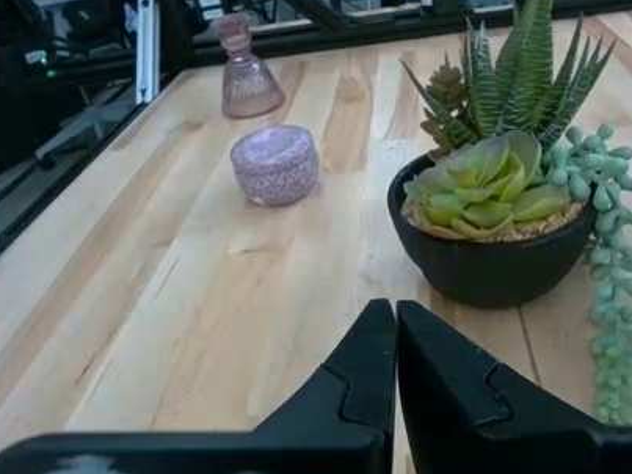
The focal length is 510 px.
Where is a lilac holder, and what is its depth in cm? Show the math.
Pixel: (275, 159)
Edge pixels: (236, 177), (316, 155)
Apparent span = sqrt((316 - 236)**2 + (177 - 155)**2) = 83 px
Actual span ~ 5.9 cm
Distance from the camera = focal length * actual span / apparent span = 510 * 5.9 / 83 = 36.3 cm
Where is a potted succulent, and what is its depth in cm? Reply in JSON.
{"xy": [505, 203], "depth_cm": 22.0}
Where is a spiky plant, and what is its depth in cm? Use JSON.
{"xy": [526, 99], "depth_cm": 24.4}
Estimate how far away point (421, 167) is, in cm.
26.7
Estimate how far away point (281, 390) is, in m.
0.243
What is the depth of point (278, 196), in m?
0.367
